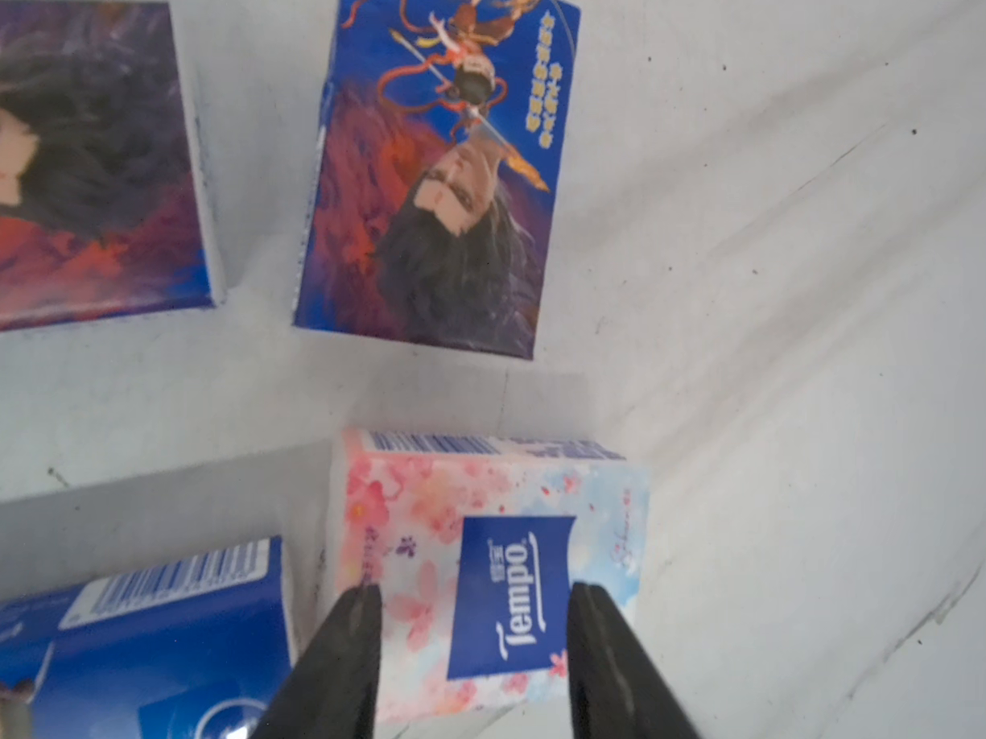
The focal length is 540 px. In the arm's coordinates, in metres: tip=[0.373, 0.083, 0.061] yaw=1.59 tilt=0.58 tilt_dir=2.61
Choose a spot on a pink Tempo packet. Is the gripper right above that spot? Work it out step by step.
Pink Tempo packet: pixel (475, 486)
Where the gripper would land: (454, 575)
Error right in the picture ≈ 0.004 m
Error up in the picture ≈ 0.017 m
Picture right, in the arm's axes = (cos(yaw), sin(yaw)) = (cos(1.59), sin(1.59)) = (-0.019, 1.000)
Picture up, in the arm's axes = (-sin(yaw), cos(yaw)) = (-1.000, -0.019)
Move = error right × picture right + error up × picture up = 0.004 × (-0.019, 1.000) + 0.017 × (-1.000, -0.019) = (-0.017, 0.004) m
Goal = tip + move = (0.373, 0.083) + (-0.017, 0.004) = (0.356, 0.087) m
Distance to move = √((-0.017)² + 0.004²) = 0.017 m
Lined up (within 0.02 m)? 0.017 < 0.02, so yes
